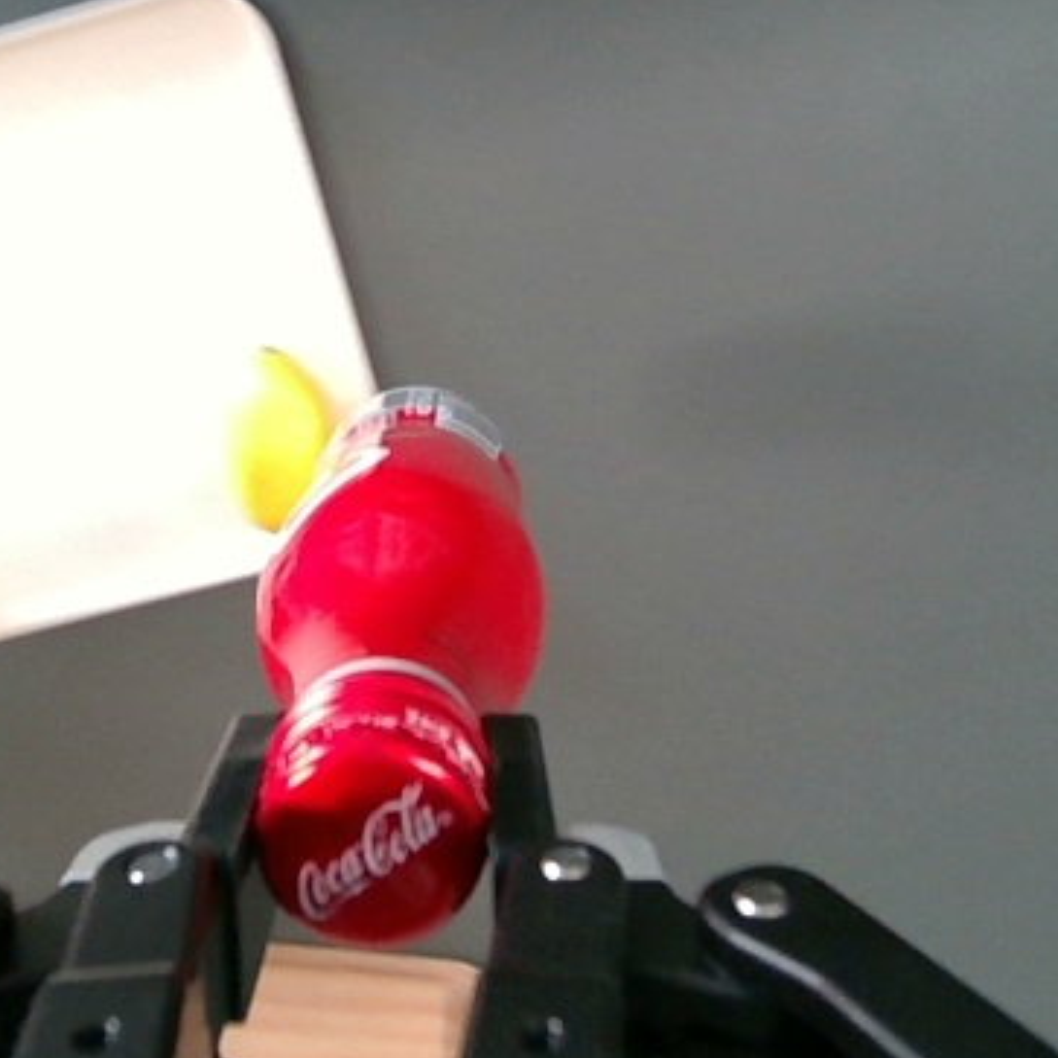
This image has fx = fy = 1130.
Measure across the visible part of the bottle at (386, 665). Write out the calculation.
Real size ≈ 4.2 cm
Opposite edges: (266, 665), (534, 665)
Size in the image = 534 - 266 = 268 px
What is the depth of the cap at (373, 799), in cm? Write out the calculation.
Real size ≈ 3.0 cm
Opposite edges: (373, 668), (373, 942)
Size in the image = 942 - 668 = 274 px
Depth = focal length × real size / size in the image = 1130 × 3.0 / 274 = 12.4 cm
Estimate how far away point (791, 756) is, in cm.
56.0
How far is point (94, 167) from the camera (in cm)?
50.0
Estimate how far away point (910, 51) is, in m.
0.49
